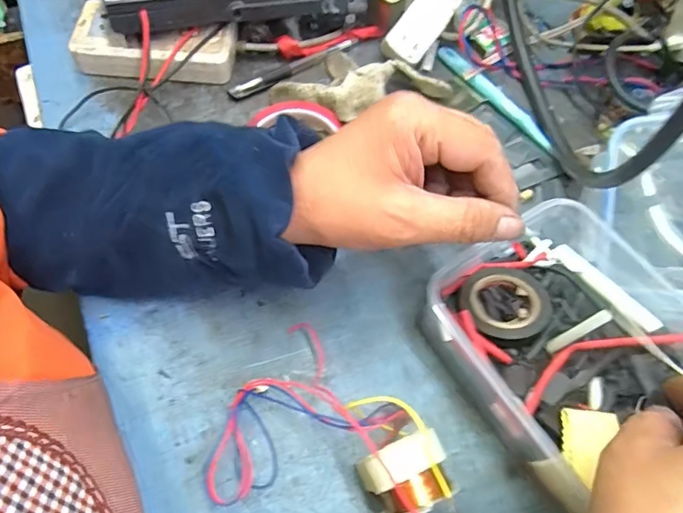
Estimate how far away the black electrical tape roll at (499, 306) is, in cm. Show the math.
Opposite edges: (458, 306), (552, 306)
Actual size across the line of sight ≈ 6.3 cm
Apparent size = 552 − 458 = 94 px
Focal length ≈ 480 px
Depth = focal length × actual size / apparent size = 480 × 6.3 / 94 = 32.2 cm
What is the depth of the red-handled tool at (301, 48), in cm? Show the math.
Opposite edges: (238, 49), (382, 33)
Actual size across the line of sight ≈ 14.0 cm
Apparent size = √((382 − 238)² + (49 − 33)²) = 145 px
Depth = focal length × actual size / apparent size = 480 × 14.0 / 145 = 46.3 cm
